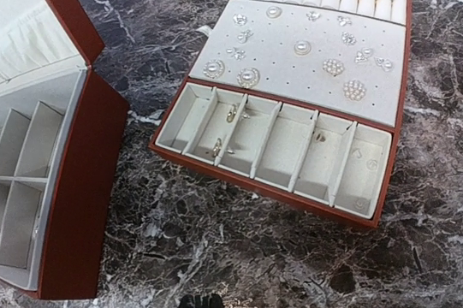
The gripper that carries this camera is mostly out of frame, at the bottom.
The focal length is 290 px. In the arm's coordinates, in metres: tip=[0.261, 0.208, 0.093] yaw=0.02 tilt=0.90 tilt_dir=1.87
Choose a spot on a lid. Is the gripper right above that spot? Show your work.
Lid: pixel (11, 18)
Spot straight below the gripper: (248, 293)
Error right in the picture ~ -0.161 m
Error up in the picture ~ 0.200 m
Picture right, in the arm's axes = (cos(yaw), sin(yaw)) = (cos(0.02), sin(0.02)) = (1.000, 0.020)
Picture up, in the arm's axes = (-sin(yaw), cos(yaw)) = (-0.020, 1.000)
Move = error right * picture right + error up * picture up = -0.161 * (1.000, 0.020) + 0.200 * (-0.020, 1.000) = (-0.165, 0.197) m
Goal = tip + move = (0.261, 0.208) + (-0.165, 0.197) = (0.096, 0.405) m
Length of the move = sqrt((-0.165)**2 + 0.197**2) = 0.257 m
Lined up (within 0.02 m)? 0.257 >= 0.02, so no
